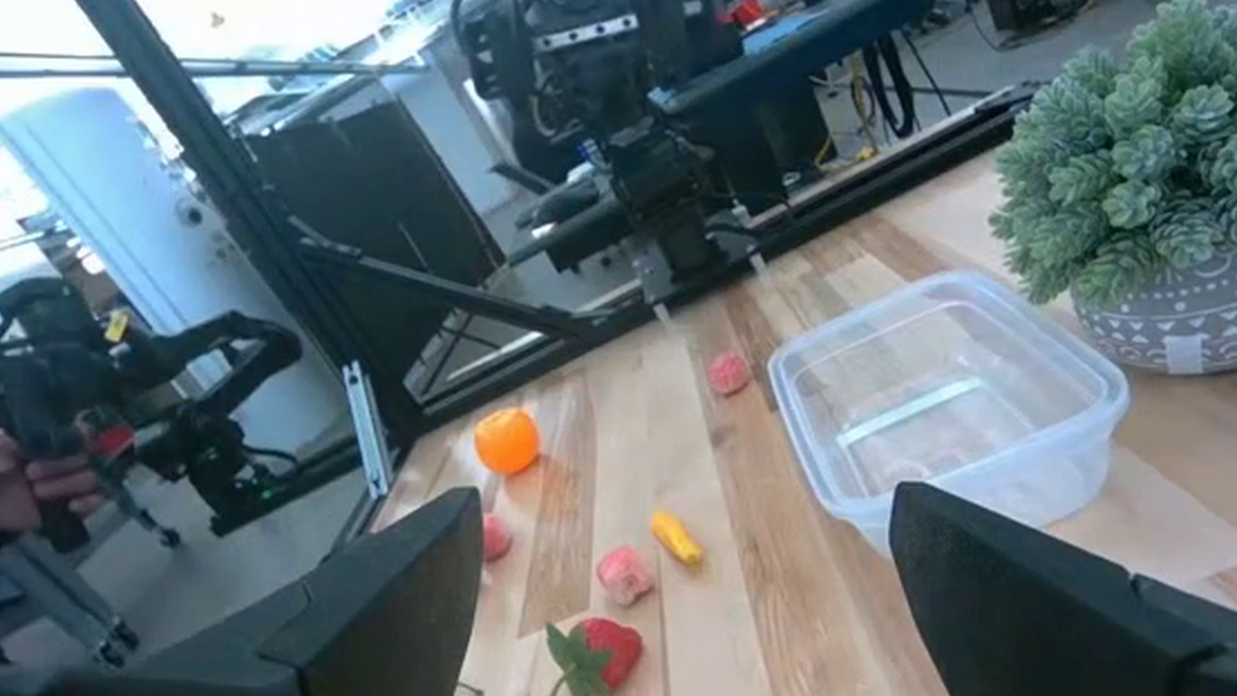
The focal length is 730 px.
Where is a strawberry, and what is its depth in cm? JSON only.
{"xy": [596, 652], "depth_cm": 32.5}
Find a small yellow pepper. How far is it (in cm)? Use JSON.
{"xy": [674, 538], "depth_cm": 39.2}
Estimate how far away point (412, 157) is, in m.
5.09
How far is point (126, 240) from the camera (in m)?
3.63
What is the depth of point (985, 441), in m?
0.35
